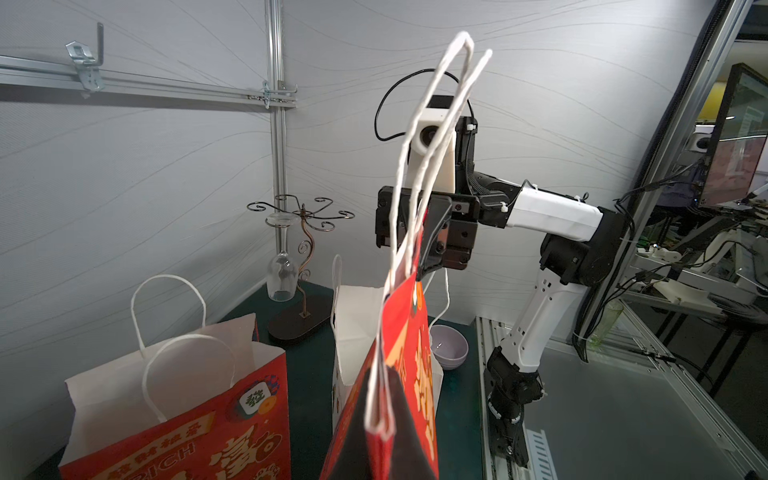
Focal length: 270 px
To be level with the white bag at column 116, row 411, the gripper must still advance 11 cm.
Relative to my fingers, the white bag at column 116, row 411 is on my left.
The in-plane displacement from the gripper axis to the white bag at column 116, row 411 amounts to 27 cm to the left and 19 cm down.
